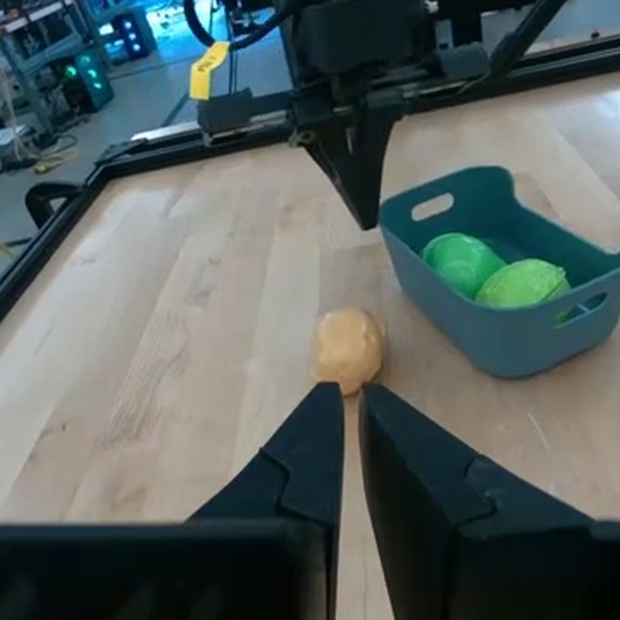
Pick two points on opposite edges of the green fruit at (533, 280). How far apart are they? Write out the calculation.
True size ≈ 4.5 cm
Edges: (480, 291), (564, 274)
Apparent size = √((564 - 480)² + (291 - 274)²) = 86 px
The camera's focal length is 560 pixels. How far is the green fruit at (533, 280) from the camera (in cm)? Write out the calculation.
Distance from the camera = focal length × true size / apparent size = 560 × 4.5 / 86 = 29.3 cm
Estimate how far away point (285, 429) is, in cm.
8.3
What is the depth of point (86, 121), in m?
4.171
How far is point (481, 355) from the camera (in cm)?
30.6
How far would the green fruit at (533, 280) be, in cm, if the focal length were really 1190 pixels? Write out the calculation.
Distance from the camera = focal length × true size / apparent size = 1190 × 4.5 / 86 = 62.3 cm
